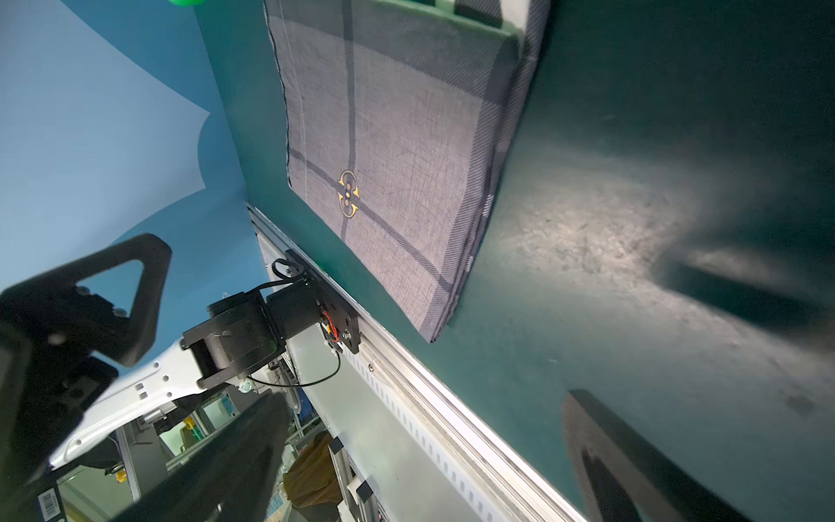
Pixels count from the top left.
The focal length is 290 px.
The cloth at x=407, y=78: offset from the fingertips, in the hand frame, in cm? 0.6 left, 9.5 up and 12.2 forward
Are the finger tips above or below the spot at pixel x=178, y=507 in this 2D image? above
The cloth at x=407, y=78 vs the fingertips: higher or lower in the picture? higher
